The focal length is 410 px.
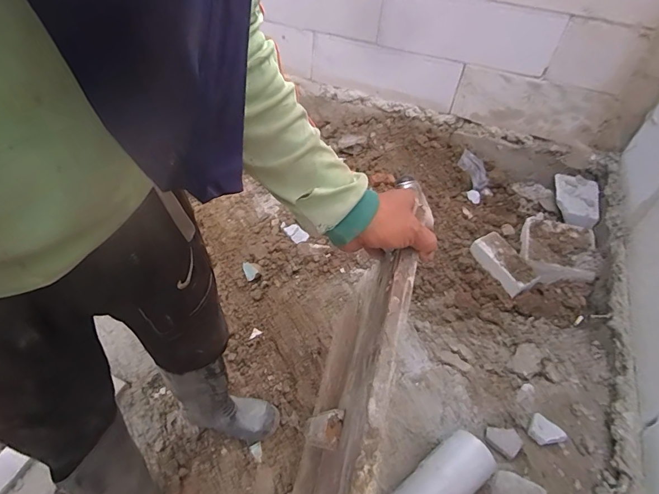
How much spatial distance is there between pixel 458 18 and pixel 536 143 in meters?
0.53

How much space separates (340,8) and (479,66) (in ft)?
1.78

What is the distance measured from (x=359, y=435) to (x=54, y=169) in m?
0.31

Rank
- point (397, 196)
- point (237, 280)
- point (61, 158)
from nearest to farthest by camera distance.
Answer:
point (61, 158) → point (397, 196) → point (237, 280)

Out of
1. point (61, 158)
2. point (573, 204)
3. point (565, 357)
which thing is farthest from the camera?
point (573, 204)

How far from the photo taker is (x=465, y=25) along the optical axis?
1428mm

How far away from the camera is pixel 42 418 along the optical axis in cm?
53.5

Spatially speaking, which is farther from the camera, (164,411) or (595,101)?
(595,101)

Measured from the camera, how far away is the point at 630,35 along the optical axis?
1279 mm

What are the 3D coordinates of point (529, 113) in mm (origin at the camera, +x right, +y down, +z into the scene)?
(707, -476, 1529)

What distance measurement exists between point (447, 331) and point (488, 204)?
27.15 inches

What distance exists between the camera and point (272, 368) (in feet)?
3.81

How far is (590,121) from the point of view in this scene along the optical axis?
1.47 metres

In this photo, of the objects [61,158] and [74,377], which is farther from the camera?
[74,377]

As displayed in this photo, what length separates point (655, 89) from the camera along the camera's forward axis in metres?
1.32

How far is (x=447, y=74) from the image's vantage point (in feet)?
5.10

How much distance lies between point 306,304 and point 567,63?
114.7cm

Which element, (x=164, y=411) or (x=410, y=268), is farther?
(x=164, y=411)

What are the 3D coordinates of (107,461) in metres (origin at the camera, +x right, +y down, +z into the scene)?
(-0.392, 0.378, 0.700)

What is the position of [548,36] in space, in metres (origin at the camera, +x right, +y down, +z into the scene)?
(0.693, -0.672, 1.372)

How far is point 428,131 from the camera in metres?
1.65

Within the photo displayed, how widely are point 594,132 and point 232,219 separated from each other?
1273 millimetres

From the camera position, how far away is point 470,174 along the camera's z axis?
1.63 metres
